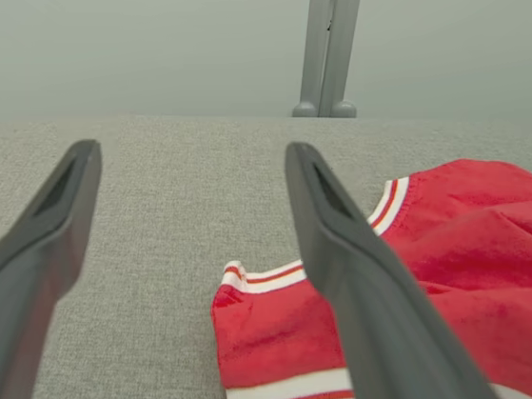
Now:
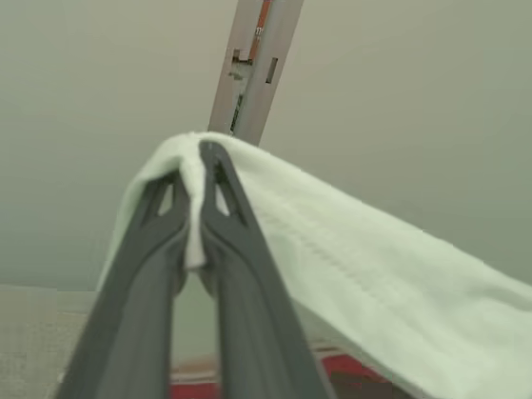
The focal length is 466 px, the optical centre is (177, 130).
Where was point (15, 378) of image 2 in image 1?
[179, 136]
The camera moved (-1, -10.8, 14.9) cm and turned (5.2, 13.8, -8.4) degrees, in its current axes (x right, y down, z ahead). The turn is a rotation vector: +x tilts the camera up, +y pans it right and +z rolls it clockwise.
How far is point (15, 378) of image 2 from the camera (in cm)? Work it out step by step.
Match in image 1: (179, 136)
Lens distortion: small
With the camera's turn undone = (179, 136) rotated by (-5.2, -13.8, 8.4) degrees = (61, 171)
Disparity in y = 171 - 378 = -207 px
Pixels from centre = 171 - 130 = 41 px
Depth = (focal length * move down - pixels from centre * move ahead) / disparity = (466 * (-10.8) - 41 * 14.9) / (-207) = (-5032.8 - 610.9) / (-207) = -5643.7 / (-207) = 27.3 cm
